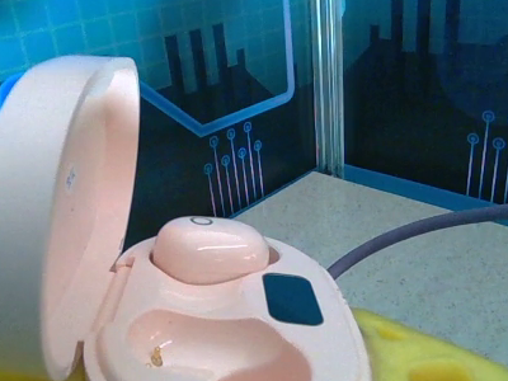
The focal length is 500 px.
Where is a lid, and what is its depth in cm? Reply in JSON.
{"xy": [48, 210], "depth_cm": 5.3}
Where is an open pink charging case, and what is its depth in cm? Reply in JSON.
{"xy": [233, 362], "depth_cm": 7.0}
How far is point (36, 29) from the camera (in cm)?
54.5
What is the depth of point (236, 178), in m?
0.810
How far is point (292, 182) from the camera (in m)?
0.896
